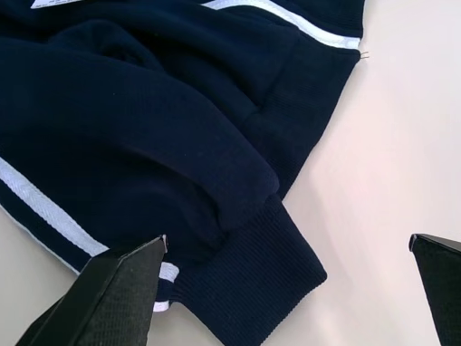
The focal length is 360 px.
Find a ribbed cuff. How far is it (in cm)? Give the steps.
Position in the image: (242, 293)
Opposite edges: (205, 323), (297, 229)
Apparent span = sqrt((297 - 205)^2 + (323 - 229)^2) = 132 px
Actual span ≈ 5.4 cm
Depth = focal length * actual span / apparent span = 360 * 5.4 / 132 = 14.7 cm
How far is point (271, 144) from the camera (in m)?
0.18
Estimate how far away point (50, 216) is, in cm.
15.4
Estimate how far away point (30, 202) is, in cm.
15.7
